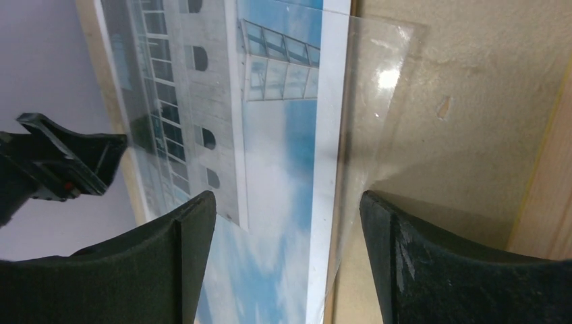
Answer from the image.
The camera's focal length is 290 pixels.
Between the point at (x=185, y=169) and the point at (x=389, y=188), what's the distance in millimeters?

201 millimeters

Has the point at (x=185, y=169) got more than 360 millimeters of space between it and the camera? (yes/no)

No

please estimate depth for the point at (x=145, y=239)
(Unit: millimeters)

84 millimeters

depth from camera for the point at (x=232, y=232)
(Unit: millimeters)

253 millimeters

